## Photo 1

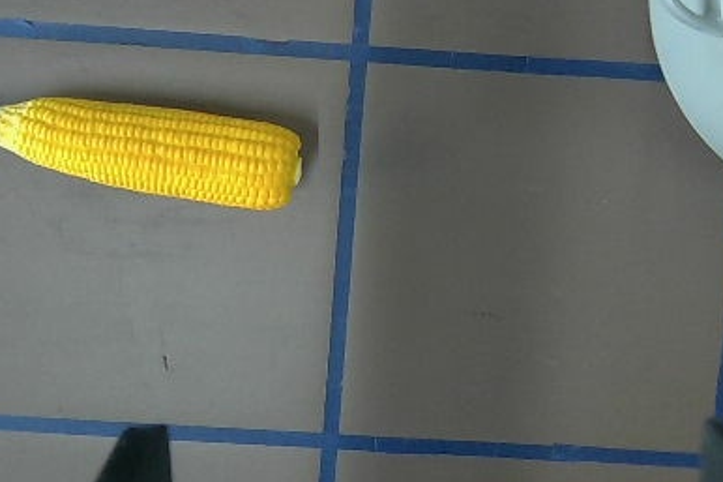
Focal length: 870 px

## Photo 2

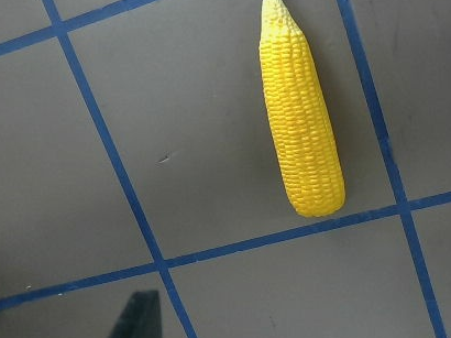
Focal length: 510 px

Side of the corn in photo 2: right.
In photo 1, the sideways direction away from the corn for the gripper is right.
